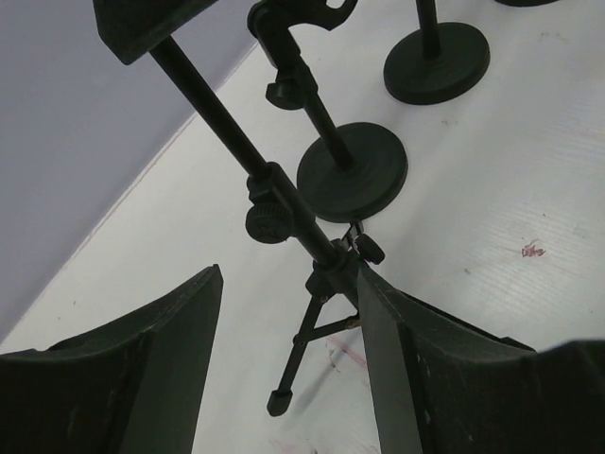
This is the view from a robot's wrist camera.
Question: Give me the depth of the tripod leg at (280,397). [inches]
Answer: 11.1

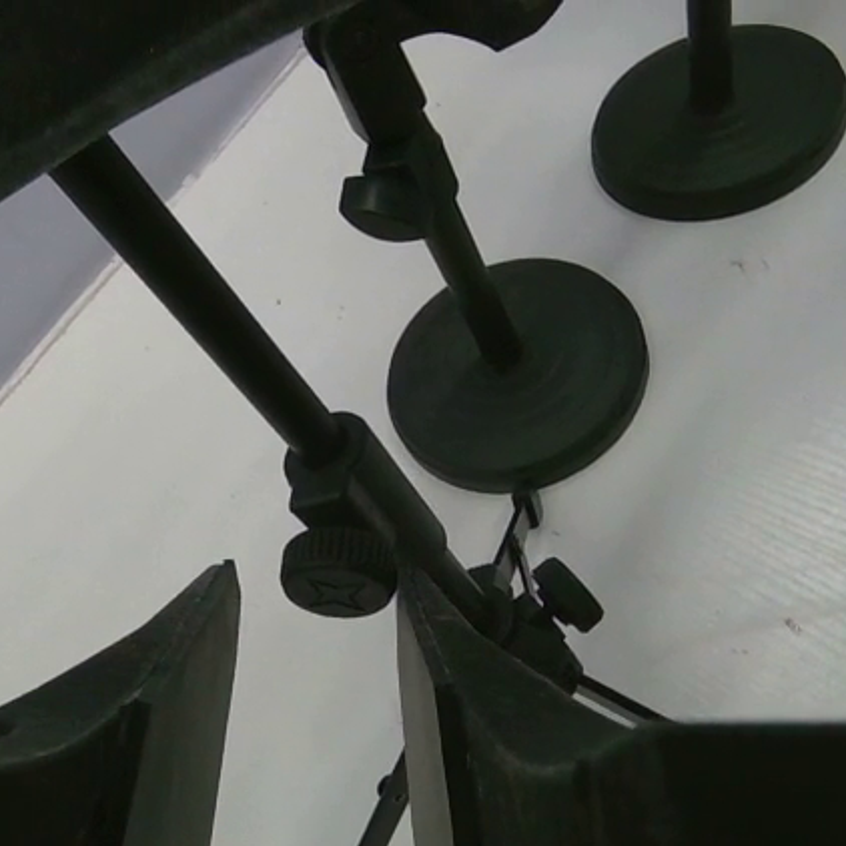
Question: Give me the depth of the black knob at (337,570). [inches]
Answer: 5.6

